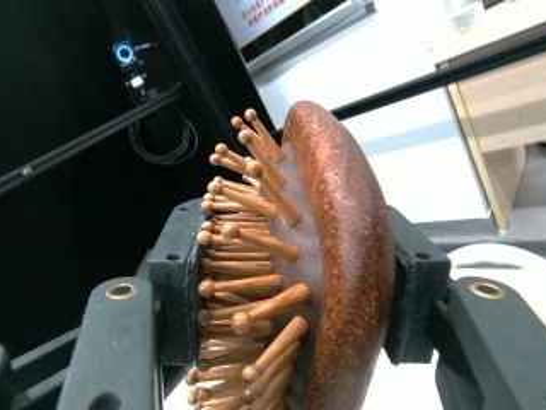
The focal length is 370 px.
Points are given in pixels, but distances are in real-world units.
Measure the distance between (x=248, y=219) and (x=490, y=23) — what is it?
1.265 meters

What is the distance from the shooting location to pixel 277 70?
1.536 m

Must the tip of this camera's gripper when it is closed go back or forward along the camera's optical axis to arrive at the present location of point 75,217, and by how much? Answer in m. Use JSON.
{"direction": "forward", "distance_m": 1.084}

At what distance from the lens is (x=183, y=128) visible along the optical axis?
4.912 feet

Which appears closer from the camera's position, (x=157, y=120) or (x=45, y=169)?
(x=45, y=169)

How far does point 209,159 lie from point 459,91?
94.7 cm

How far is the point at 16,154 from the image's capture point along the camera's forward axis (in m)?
1.070

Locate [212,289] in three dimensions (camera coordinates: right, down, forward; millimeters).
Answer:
(-14, 20, 85)

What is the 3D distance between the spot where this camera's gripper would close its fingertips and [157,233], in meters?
1.379

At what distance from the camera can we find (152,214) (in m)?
1.401

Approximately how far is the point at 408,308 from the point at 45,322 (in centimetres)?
131.0

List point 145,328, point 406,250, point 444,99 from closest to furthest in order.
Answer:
point 145,328 < point 406,250 < point 444,99

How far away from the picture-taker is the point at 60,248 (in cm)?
115.5

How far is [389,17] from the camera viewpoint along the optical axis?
1.213 m

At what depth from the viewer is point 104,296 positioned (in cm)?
7.0

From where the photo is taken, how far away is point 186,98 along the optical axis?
4.805 feet

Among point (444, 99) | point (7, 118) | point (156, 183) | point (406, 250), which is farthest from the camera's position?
point (156, 183)

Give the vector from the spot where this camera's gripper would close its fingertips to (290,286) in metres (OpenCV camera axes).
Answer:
(0.003, 0.012, -0.027)

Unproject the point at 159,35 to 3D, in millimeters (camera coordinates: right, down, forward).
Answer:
(-426, -637, 1360)

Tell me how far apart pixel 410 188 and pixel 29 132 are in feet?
4.519

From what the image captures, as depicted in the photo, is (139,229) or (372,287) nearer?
(372,287)

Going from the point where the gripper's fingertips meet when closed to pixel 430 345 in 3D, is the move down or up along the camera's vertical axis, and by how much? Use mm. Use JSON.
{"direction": "down", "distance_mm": 25}

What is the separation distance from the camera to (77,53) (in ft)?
3.980

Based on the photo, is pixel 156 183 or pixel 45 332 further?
pixel 156 183

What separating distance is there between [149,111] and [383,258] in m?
1.404

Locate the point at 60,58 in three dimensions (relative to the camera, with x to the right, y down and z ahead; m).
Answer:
(-0.704, -0.484, 1.177)

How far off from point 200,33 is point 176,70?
0.548ft
